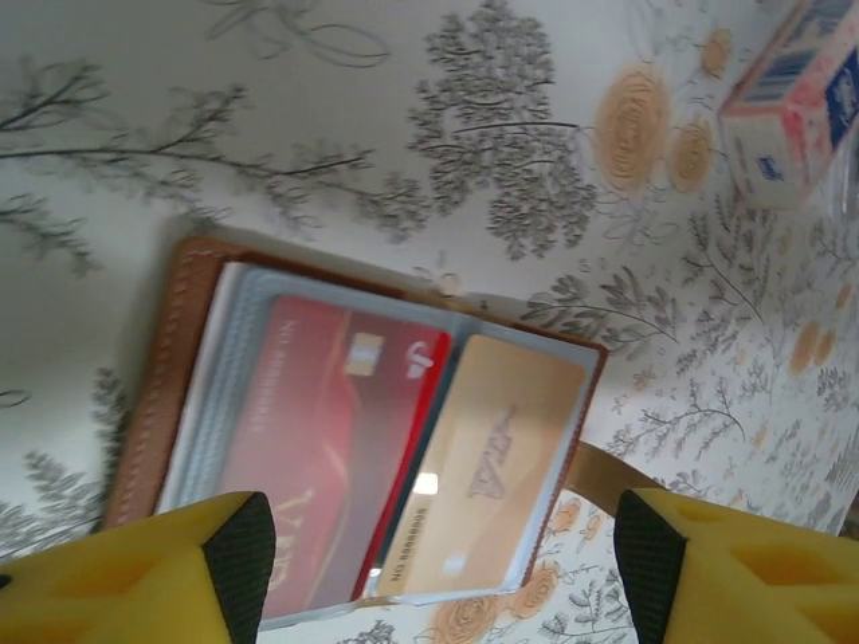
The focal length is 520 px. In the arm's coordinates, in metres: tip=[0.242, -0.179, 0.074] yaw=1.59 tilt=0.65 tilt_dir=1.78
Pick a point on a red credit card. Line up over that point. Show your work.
Red credit card: at (330, 448)
Going straight down, the gripper lands at: (328, 414)
Gap right in the picture ≈ 0.000 m
Gap up in the picture ≈ -0.010 m
Picture right, in the arm's axes = (cos(yaw), sin(yaw)) = (cos(1.59), sin(1.59)) = (-0.019, 1.000)
Picture up, in the arm's axes = (-sin(yaw), cos(yaw)) = (-1.000, -0.019)
Move = gap right × picture right + gap up × picture up = 0.000 × (-0.019, 1.000) + (-0.010) × (-1.000, -0.019) = (0.010, 0.000) m
New position = tip + move = (0.242, -0.179) + (0.010, 0.000) = (0.252, -0.179) m
Length of the move = √(0.010² + 0.000²) = 0.010 m
Lined up already (within 0.02 m)? 0.010 < 0.02, so yes
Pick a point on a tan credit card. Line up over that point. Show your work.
Tan credit card: at (494, 463)
Going straight down, the gripper lands at: (328, 414)
Gap right in the picture ≈ 0.055 m
Gap up in the picture ≈ -0.037 m
Picture right, in the arm's axes = (cos(yaw), sin(yaw)) = (cos(1.59), sin(1.59)) = (-0.019, 1.000)
Picture up, in the arm's axes = (-sin(yaw), cos(yaw)) = (-1.000, -0.019)
Move = gap right × picture right + gap up × picture up = 0.055 × (-0.019, 1.000) + (-0.037) × (-1.000, -0.019) = (0.036, 0.056) m
New position = tip + move = (0.242, -0.179) + (0.036, 0.056) = (0.278, -0.123) m
Length of the move = √(0.036² + 0.056²) = 0.067 m
Lined up already (within 0.02 m)? 0.067 ≥ 0.02, so no
